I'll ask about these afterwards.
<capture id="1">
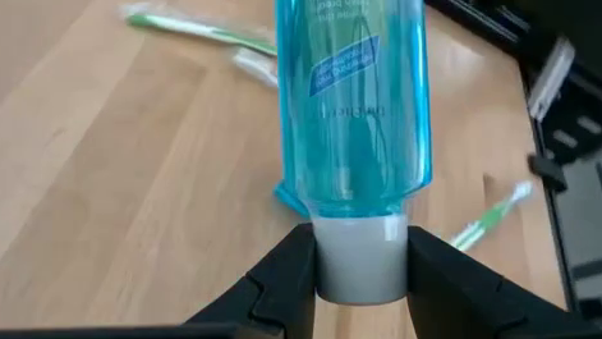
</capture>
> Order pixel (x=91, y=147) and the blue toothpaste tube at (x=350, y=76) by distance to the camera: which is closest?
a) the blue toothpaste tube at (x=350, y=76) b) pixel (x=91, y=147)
a
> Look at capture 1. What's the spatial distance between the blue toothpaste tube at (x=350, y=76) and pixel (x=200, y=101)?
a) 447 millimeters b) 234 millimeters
b
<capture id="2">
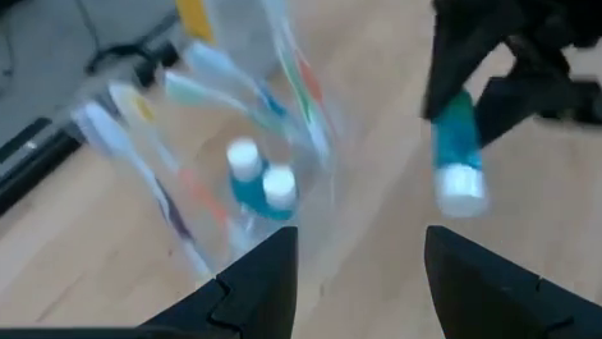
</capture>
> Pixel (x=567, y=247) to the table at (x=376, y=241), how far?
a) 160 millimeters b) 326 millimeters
a
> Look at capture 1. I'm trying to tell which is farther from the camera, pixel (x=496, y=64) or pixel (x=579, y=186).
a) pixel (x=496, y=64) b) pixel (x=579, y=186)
b
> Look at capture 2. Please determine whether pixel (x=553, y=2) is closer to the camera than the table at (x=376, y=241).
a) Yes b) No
a
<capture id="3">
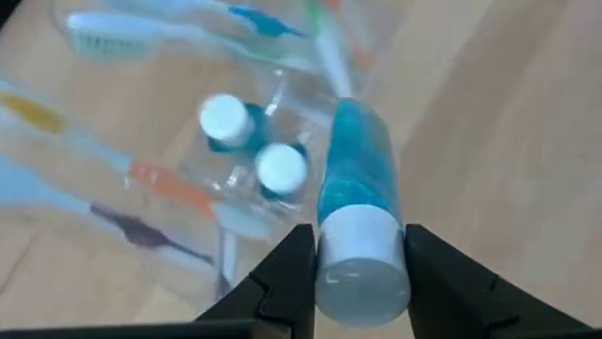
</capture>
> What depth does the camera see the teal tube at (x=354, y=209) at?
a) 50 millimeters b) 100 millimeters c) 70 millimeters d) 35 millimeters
b
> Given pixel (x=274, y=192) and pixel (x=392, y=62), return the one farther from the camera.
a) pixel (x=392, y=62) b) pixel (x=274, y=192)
a
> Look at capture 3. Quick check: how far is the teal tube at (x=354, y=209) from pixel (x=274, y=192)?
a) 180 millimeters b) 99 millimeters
b
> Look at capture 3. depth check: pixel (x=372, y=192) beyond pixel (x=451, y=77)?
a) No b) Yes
a
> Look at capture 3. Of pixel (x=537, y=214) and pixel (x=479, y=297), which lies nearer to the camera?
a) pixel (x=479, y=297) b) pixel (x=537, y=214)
a
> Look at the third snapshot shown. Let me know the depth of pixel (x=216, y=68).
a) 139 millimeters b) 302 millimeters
b
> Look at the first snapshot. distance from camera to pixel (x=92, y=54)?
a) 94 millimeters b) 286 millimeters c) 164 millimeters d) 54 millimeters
b
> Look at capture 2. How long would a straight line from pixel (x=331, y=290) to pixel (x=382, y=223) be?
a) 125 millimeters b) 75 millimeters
b
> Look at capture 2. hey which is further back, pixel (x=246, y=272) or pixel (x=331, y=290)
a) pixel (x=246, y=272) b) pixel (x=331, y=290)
b
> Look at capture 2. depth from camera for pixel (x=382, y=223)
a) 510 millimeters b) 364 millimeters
b
